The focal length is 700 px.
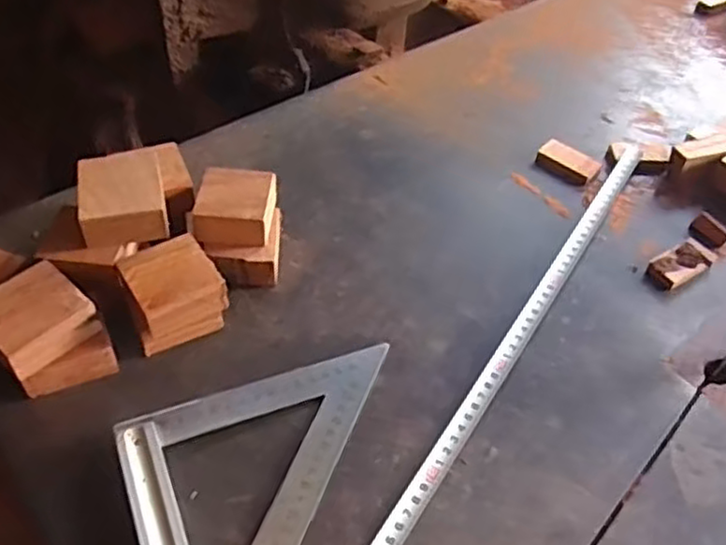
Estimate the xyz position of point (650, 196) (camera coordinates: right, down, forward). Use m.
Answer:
(0.267, -0.071, 0.646)

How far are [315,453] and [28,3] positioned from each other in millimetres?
1271

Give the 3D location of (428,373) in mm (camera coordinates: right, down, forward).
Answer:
(47, 71, 493)

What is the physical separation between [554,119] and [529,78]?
0.071 m

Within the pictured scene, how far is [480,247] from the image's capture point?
1.887 ft

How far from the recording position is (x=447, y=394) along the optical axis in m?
0.481

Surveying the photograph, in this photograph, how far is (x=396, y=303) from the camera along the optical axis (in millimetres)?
533

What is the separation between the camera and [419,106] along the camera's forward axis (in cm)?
70.9

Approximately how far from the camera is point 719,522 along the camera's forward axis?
43.3cm

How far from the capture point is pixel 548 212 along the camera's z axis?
0.612m

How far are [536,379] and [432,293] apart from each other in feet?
0.336

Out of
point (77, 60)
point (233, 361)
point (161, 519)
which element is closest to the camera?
point (161, 519)

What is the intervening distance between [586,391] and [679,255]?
0.551 ft

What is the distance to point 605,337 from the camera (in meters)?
0.526

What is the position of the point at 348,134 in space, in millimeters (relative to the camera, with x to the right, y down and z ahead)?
(-14, -132, 666)

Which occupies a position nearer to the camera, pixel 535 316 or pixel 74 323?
pixel 74 323

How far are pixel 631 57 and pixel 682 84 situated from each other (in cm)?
6.7

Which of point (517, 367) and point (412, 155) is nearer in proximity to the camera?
point (517, 367)

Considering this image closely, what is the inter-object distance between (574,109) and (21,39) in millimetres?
1146

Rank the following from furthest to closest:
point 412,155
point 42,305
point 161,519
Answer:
point 412,155
point 42,305
point 161,519

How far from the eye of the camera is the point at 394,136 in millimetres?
669

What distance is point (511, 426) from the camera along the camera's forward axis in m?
0.467

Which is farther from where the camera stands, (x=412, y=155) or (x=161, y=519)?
(x=412, y=155)
